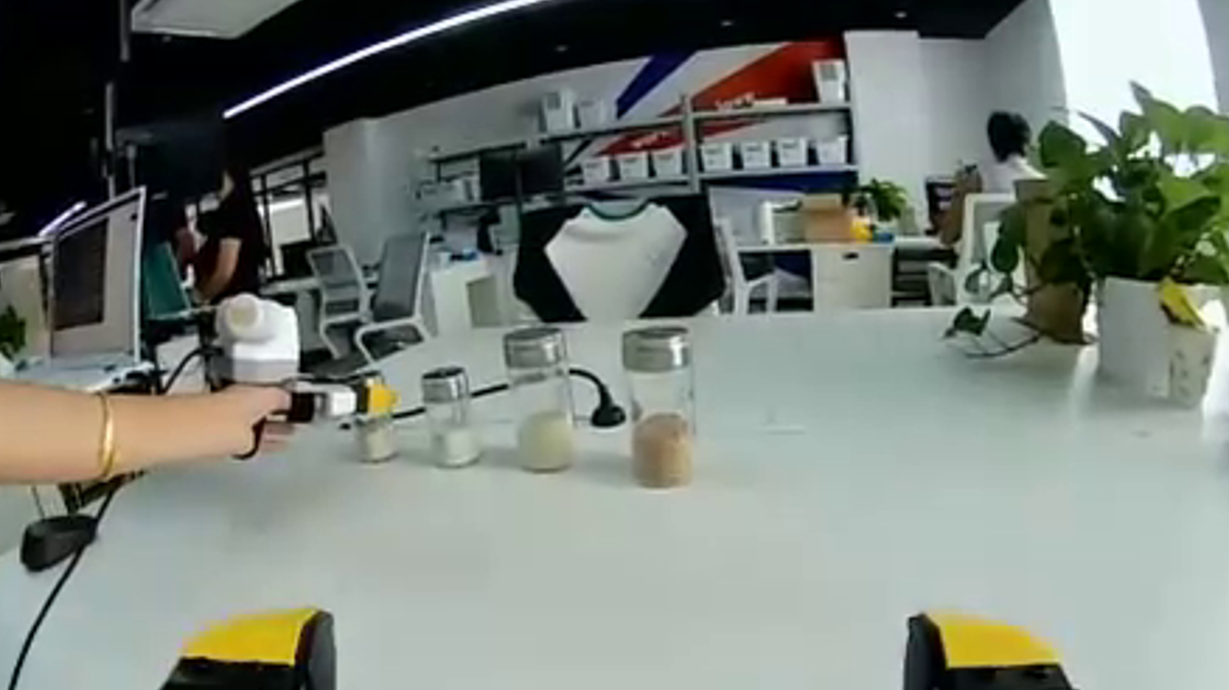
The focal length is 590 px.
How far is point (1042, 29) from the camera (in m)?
2.88
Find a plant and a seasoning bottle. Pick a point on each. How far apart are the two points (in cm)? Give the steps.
Plant: at (879, 200), depth ≈ 288.1 cm
Seasoning bottle: at (534, 354), depth ≈ 48.8 cm
Offset in the image plane ≈ 168.9 cm
Depth offset = 288.1 - 48.8 = 239.3 cm
Total distance = √(offset in the image plane² + depth offset²) = √(168.9² + 239.3²) = 292.9 cm
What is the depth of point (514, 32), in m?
4.63
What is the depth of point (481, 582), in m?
0.35
